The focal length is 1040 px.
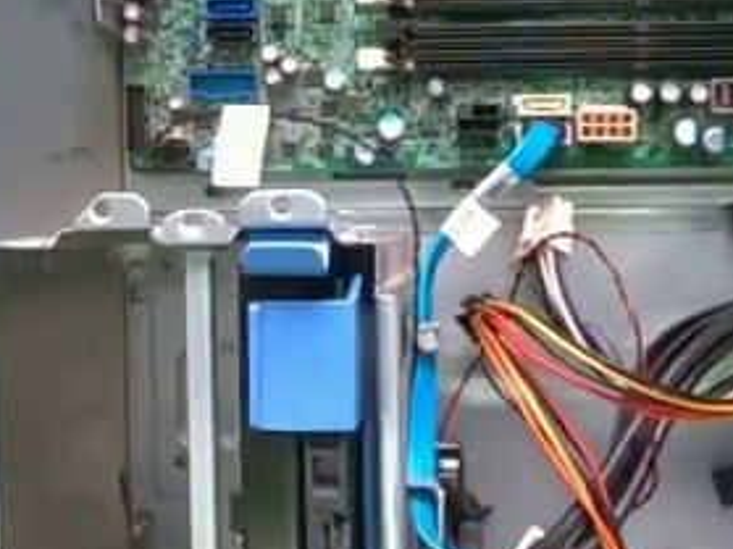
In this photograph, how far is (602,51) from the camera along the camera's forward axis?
1.088ft

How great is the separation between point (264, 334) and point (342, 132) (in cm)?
14.8

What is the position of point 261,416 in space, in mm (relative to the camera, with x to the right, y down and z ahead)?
(-21, 28, 211)

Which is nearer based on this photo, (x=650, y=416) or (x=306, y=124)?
(x=650, y=416)

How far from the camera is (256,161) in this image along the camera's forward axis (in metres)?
0.289

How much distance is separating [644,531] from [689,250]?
0.100 meters

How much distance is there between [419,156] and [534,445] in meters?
0.108

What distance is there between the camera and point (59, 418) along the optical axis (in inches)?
11.94

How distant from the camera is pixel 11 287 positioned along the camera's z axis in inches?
10.65

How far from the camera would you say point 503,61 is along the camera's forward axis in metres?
0.336

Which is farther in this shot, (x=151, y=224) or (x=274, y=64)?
(x=274, y=64)

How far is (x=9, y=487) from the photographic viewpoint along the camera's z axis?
10.42 inches

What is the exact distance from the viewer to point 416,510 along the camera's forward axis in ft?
0.906

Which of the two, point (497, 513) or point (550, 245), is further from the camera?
point (497, 513)

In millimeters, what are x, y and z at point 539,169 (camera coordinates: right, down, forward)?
(59, -36, 348)

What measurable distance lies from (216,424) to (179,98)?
160 mm

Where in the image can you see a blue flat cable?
(426, 437)

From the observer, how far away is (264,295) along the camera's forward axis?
8.30 inches
